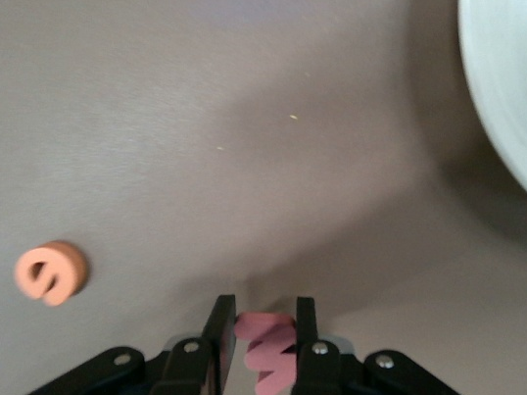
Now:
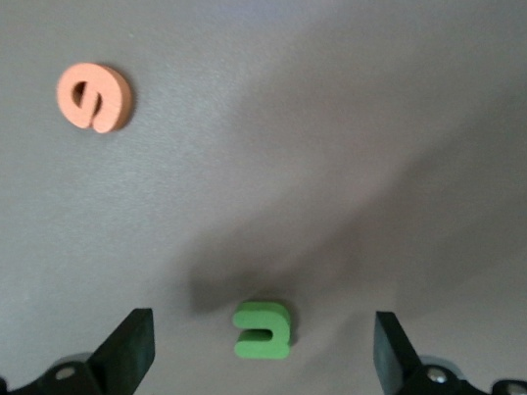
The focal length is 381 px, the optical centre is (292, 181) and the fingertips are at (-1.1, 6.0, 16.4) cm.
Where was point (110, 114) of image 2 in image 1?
[65, 285]
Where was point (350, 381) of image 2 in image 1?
out of view
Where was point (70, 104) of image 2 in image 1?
[24, 278]
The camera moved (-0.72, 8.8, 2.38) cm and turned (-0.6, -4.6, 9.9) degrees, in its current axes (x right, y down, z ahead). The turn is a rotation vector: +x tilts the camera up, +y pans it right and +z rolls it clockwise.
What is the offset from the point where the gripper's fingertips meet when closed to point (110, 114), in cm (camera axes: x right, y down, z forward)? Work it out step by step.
In image 1: (65, 285)
Lens distortion: small
Corrected for the turn = (65, 285) rotated by (0.6, 4.6, -9.9) degrees = (125, 310)
Disparity in y = 310 − 114 = 196 px
Pixels from centre = 310 − 181 = 129 px
Depth = (focal length × move down − pixels from centre × move ahead) ÷ disparity = (381 × 8.8 − 129 × 2.38) ÷ 196 = (3352.8 − 307.02) ÷ 196 = 3045.78 ÷ 196 = 15.5 cm
Right of the camera = (x − centre x) × depth ÷ focal length = (110 − 292) × 15.5 ÷ 381 = -7.4 cm
Down from the camera = (y − centre y) × depth ÷ focal length = (114 − 181) × 15.5 ÷ 381 = -2.7 cm
Offset = (right, down, depth) − fingertips = (-7.4, -2.7, 15.5) − (-1.1, 6.0, 16.4) = (-6.3, -8.7, -0.9) cm
Between the fingers? no
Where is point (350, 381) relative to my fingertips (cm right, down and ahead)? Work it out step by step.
In image 1: out of view, so can't triangulate
Depth by eye ≈ 17.2 cm
Right of the camera = (x − centre x) × depth ÷ focal length = (350 − 292) × 17.2 ÷ 381 = 2.6 cm
Down from the camera = (y − centre y) × depth ÷ focal length = (381 − 181) × 17.2 ÷ 381 = 9.0 cm
Offset = (right, down, depth) − fingertips = (2.6, 9.0, 17.2) − (-1.1, 6.0, 16.4) = (3.7, 3.0, 0.8) cm
Between the fingers? no
